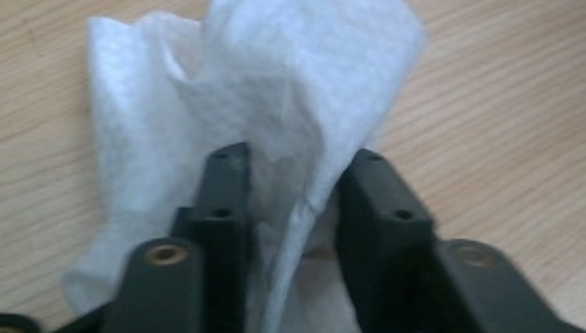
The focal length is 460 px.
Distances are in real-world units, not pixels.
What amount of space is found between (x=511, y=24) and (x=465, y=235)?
68 mm

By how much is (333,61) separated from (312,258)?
0.041 metres

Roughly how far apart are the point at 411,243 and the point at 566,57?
9.8 cm

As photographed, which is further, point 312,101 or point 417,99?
point 417,99

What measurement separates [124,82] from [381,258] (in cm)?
6.9

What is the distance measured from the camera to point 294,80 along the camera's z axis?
0.090 metres

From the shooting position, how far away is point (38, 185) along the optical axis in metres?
0.110

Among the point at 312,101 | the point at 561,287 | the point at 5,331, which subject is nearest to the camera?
the point at 5,331

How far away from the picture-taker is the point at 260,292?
0.296 feet

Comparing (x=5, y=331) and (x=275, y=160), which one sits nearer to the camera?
(x=5, y=331)

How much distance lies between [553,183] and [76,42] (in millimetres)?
135

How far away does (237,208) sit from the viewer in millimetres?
75

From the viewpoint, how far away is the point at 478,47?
0.448ft

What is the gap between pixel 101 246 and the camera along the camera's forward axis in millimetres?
92

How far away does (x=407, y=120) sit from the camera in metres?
0.126

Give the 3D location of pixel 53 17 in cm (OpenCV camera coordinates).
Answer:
(-7.1, -4.4, 12.8)

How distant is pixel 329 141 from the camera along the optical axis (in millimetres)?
88

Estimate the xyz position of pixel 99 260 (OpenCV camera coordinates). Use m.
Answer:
(-0.040, 0.019, 0.090)

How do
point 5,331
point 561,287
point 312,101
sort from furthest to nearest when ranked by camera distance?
point 561,287 → point 312,101 → point 5,331

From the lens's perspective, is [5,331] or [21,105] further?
[21,105]

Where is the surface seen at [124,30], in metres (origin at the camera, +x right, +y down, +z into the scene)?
(-0.042, -0.034, 0.109)

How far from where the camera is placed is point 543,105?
13.1 cm

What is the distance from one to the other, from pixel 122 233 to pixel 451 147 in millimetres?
86
